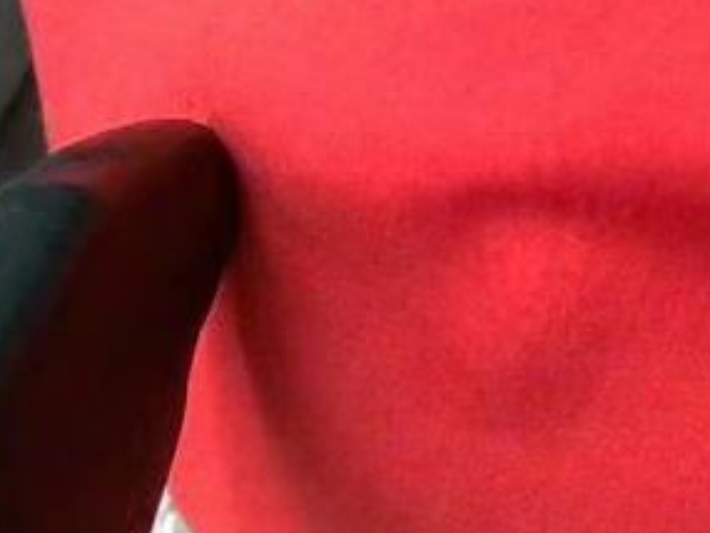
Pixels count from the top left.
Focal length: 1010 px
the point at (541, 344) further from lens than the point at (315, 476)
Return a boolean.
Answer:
False
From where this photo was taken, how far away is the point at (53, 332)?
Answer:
Roughly 7 cm
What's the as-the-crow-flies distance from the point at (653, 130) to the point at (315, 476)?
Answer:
Roughly 5 cm
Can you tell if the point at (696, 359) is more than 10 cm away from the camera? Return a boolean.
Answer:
False
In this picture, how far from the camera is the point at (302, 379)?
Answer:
Roughly 10 cm
